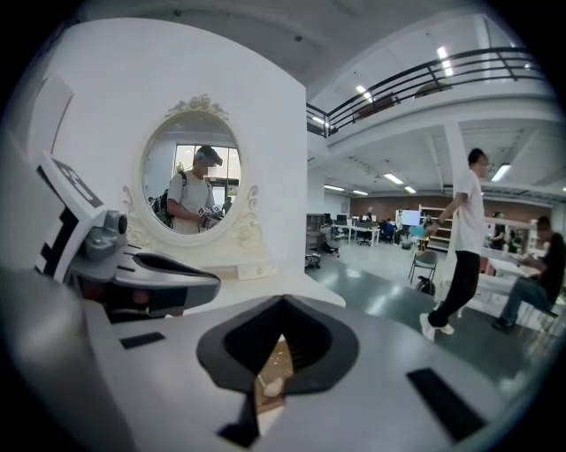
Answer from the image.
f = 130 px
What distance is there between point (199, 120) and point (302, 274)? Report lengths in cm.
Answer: around 89.0 cm
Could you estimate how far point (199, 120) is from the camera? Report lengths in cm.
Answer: around 46.4 cm
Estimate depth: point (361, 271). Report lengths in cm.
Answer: around 253.0 cm
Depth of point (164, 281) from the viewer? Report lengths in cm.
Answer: around 7.9 cm
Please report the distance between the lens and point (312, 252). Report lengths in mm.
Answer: around 3483 mm
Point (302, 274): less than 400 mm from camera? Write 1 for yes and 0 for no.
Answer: 0
